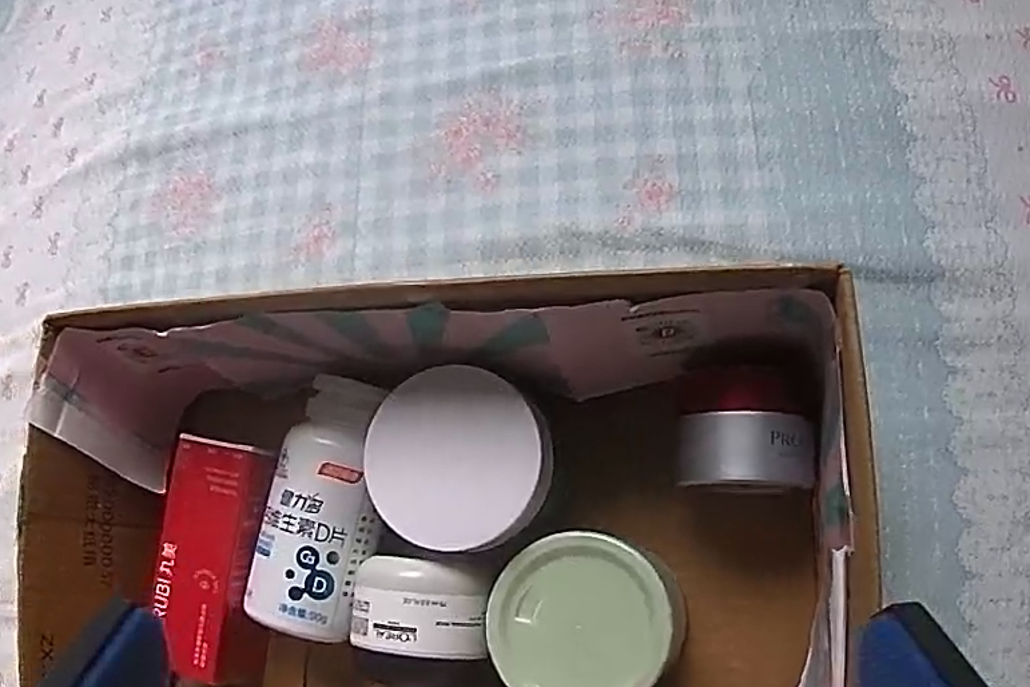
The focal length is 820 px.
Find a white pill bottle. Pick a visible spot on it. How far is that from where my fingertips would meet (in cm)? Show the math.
Where the fingertips would meet: pixel (514, 604), depth: about 12.9 cm
White pill bottle: pixel (313, 519), depth: about 30.8 cm
Ahead = object depth - fingertip depth = 30.8 - 12.9 = 17.9 cm
Right of the fingertips: about -7.6 cm
Down from the fingertips: about 1.8 cm
Distance = sqrt(ahead^2 + right^2 + down^2) = sqrt(17.9^2 + (-7.6)^2 + 1.8^2) = 19.5 cm
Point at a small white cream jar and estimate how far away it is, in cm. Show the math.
Pixel: (418, 612)
Opposite edges: (350, 627), (485, 627)
Span in the image = 485 - 350 = 135 px
Actual span: about 5.0 cm
Distance = focal length * actual span / span in the image = 820 * 5.0 / 135 = 30.4 cm
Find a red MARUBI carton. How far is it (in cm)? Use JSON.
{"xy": [211, 555], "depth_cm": 32.1}
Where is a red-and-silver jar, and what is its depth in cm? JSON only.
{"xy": [743, 439], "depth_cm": 26.9}
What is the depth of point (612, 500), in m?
0.320
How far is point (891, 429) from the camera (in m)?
0.300
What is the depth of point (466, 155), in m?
0.375
